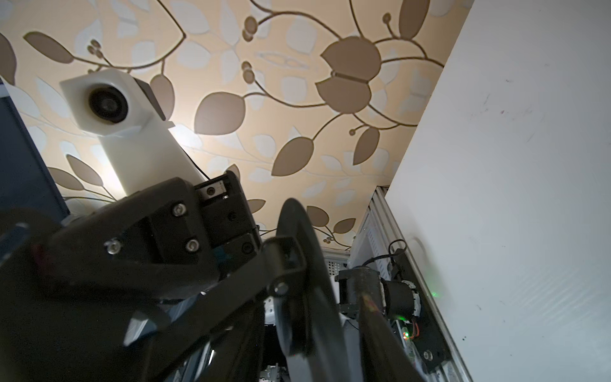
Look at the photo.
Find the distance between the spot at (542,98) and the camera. 0.258 metres
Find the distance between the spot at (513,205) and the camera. 0.273 metres
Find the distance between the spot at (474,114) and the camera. 0.352 metres
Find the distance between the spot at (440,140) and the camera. 0.425 metres
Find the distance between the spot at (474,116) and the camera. 0.354 metres
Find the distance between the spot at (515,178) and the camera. 0.275 metres
